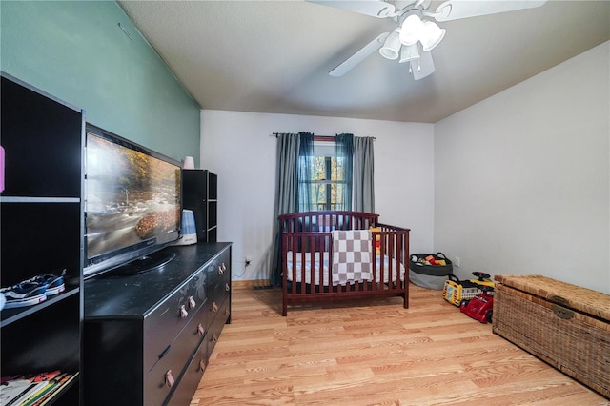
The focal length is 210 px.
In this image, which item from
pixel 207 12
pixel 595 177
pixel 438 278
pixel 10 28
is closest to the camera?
pixel 10 28

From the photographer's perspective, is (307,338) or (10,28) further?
(307,338)

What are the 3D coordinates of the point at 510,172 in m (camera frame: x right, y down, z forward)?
(2.15, -0.32, 2.17)

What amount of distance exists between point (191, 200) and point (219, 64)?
1.25 metres

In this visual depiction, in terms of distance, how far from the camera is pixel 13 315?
0.45m

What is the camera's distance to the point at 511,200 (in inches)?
85.2

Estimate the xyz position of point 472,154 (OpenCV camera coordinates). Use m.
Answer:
(2.08, -0.60, 2.58)

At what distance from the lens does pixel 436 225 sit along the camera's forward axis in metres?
3.15

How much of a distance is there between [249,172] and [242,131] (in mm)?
540

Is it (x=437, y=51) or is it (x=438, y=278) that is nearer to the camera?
(x=437, y=51)

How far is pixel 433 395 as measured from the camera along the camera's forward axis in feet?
3.96

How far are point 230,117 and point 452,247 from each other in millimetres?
3491

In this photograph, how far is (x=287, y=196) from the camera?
108 inches

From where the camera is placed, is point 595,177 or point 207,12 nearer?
point 207,12

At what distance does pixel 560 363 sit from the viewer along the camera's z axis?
1.38 m

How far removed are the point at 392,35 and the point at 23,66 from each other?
1662mm

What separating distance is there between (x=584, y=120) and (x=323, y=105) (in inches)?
89.1

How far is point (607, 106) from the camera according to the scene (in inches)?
60.3

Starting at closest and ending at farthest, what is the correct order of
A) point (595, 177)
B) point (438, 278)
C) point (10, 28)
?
point (10, 28)
point (595, 177)
point (438, 278)

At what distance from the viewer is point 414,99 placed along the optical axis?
241 centimetres

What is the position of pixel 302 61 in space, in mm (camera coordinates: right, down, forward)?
(-20, -1200, 1758)

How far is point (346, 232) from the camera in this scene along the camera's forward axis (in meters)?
2.10

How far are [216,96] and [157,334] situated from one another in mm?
2359
